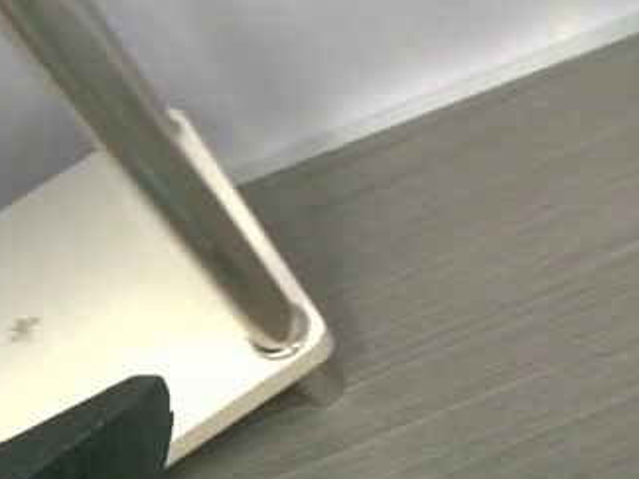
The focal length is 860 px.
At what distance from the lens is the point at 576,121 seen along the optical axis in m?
0.502

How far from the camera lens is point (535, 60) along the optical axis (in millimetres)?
544

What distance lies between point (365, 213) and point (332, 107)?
0.293ft

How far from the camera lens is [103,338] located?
437 mm

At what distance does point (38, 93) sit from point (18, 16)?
26.8 cm

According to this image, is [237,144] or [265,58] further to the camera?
[237,144]

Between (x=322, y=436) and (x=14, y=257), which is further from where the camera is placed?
(x=14, y=257)

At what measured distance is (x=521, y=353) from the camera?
0.429m

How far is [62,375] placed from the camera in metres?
0.433

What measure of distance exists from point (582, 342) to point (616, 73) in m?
0.186

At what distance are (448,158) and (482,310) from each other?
0.110m

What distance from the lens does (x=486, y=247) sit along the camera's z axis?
1.550 ft

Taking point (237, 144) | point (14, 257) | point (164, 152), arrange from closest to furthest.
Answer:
point (164, 152), point (14, 257), point (237, 144)

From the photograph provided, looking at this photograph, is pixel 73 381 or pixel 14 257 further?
pixel 14 257

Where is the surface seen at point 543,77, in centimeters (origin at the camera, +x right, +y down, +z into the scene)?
(14.2, -10.2, 53.0)

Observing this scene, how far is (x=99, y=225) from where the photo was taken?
48.2 centimetres

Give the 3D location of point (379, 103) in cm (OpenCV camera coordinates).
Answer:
(4.2, -8.9, 56.8)

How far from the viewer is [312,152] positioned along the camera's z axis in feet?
1.826

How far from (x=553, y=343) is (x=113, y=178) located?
261 mm

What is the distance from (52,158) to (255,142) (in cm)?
12.4

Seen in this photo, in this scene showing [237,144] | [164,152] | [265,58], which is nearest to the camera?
[164,152]

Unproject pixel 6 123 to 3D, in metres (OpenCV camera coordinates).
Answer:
(-0.179, -0.067, 0.526)

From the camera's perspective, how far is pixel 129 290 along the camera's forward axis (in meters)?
0.449
